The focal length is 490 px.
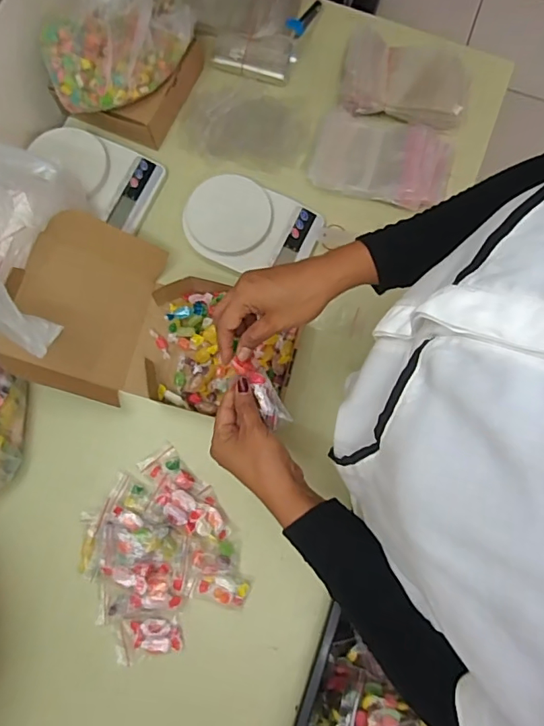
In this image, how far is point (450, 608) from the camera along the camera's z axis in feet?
0.87

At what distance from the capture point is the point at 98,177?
0.68 meters

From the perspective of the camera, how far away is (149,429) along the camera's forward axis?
0.65 meters

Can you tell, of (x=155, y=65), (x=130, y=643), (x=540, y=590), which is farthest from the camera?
(x=155, y=65)

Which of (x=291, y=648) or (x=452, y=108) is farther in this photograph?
(x=452, y=108)

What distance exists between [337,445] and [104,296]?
386mm

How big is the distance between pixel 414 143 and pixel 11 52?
0.56 metres

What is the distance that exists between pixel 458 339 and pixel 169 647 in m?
0.51

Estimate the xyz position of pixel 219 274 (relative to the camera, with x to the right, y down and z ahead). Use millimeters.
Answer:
(-73, -124, 684)

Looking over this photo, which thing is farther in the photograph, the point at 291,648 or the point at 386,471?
the point at 291,648

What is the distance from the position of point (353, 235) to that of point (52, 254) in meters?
0.39

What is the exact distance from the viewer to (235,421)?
0.48 m

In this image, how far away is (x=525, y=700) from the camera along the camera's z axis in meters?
0.21

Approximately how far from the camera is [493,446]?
233 millimetres

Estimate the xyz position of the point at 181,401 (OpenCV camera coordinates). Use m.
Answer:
(-0.116, 0.050, 0.623)

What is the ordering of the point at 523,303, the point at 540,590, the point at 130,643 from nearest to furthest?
the point at 540,590, the point at 523,303, the point at 130,643

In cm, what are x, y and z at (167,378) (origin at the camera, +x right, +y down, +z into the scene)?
(-13.8, 2.0, 64.7)

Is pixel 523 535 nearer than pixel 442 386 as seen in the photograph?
Yes

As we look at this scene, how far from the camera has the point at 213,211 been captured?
26.33 inches

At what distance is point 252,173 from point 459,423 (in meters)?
0.55

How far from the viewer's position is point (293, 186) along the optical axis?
69.9 cm

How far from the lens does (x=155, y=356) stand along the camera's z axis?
0.65 m

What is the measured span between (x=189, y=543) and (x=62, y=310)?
12.86 inches
